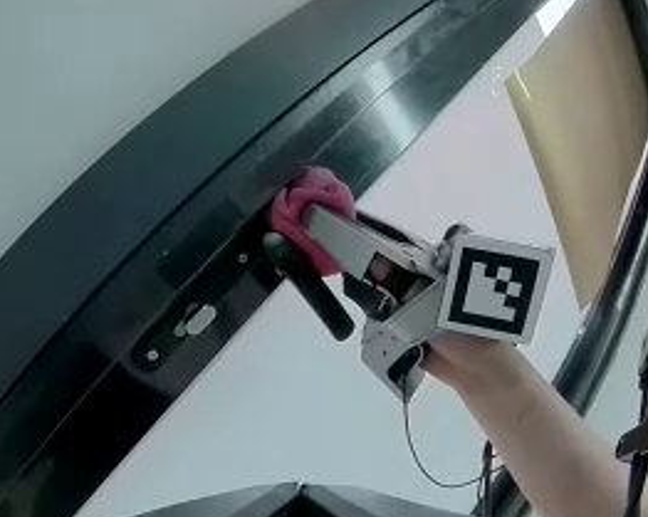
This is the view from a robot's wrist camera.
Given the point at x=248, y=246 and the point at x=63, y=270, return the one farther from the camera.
the point at x=248, y=246

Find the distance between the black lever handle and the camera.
~332 millimeters

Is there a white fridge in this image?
no

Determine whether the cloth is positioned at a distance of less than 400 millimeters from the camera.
yes

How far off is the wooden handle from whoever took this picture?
wooden handle not found

